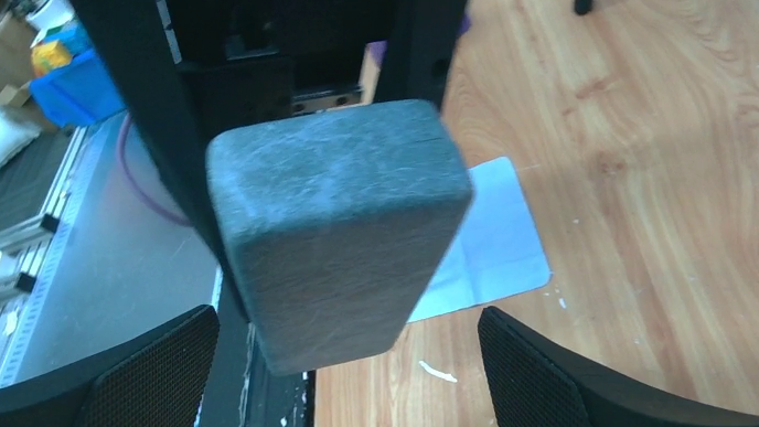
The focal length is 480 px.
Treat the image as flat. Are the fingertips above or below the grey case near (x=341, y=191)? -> below
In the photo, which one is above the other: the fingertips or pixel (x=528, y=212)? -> pixel (x=528, y=212)
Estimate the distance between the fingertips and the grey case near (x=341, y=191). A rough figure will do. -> approx 2 inches
